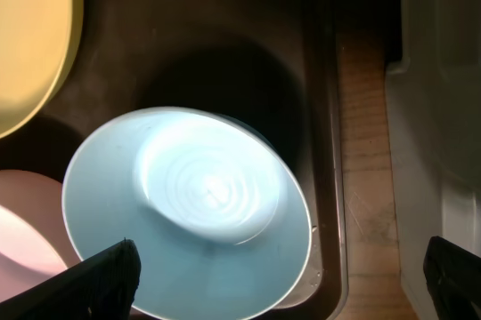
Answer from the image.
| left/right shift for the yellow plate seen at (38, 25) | left: 12.5 cm |
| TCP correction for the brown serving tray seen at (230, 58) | left: 2.5 cm, up: 5.6 cm |
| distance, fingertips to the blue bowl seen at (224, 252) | 10.1 cm |
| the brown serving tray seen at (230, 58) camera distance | 15.3 cm |
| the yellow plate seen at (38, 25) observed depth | 15.1 cm |
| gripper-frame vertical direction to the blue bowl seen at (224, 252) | down |
